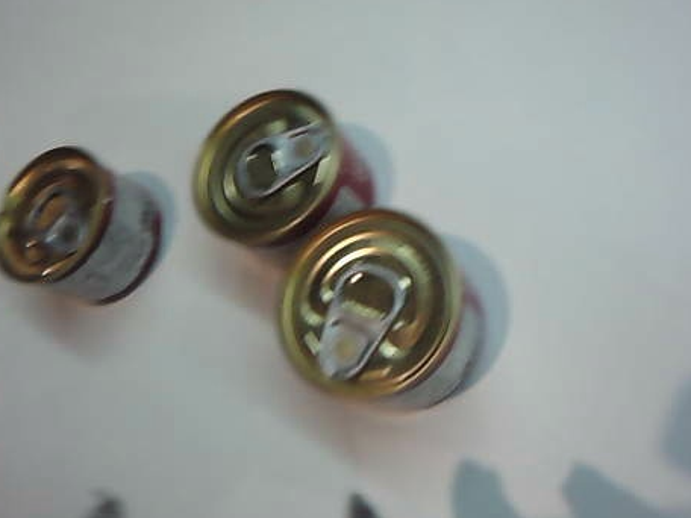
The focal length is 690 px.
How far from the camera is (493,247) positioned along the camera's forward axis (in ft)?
0.74

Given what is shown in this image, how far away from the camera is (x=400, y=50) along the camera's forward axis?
0.859ft

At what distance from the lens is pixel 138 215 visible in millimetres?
268

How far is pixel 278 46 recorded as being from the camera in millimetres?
286

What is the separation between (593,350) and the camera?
205 millimetres

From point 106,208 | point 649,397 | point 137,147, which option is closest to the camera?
point 649,397

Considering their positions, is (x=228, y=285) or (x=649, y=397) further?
(x=228, y=285)

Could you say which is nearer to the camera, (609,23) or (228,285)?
(609,23)

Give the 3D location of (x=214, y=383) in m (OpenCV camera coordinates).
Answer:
(-0.047, 0.045, 0.249)

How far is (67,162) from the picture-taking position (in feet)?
0.85

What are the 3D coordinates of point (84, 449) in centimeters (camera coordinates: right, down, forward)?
(-10.0, 7.3, 26.2)

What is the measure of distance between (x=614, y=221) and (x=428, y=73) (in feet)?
0.28

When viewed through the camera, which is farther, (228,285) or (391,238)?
(228,285)

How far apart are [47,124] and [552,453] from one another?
269 millimetres

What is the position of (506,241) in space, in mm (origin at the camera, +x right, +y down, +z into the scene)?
(51, -6, 224)

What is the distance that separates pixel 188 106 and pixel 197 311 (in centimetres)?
9.4

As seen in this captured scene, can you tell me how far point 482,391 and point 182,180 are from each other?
0.15m

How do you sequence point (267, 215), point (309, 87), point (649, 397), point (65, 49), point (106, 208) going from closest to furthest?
1. point (649, 397)
2. point (267, 215)
3. point (106, 208)
4. point (309, 87)
5. point (65, 49)

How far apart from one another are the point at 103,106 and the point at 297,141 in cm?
14.0

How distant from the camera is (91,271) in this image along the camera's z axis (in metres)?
0.25

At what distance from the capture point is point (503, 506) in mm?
201

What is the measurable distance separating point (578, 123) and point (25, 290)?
0.24 metres

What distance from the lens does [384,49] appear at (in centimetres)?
26.5
